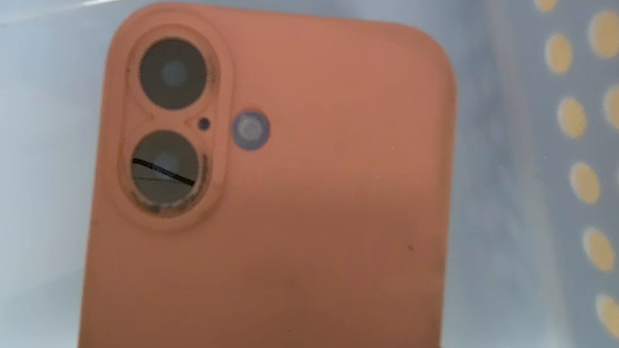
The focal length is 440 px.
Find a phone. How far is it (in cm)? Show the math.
Location: (265, 255)
Edge pixels: (85, 263), (443, 291)
Span in the image = sqrt((443 - 85)^2 + (291 - 263)^2) = 359 px
Real span ≈ 6.4 cm
Distance = focal length * real span / span in the image = 440 * 6.4 / 359 = 7.8 cm
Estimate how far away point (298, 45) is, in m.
0.080
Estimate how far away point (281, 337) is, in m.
0.077
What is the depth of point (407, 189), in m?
0.079
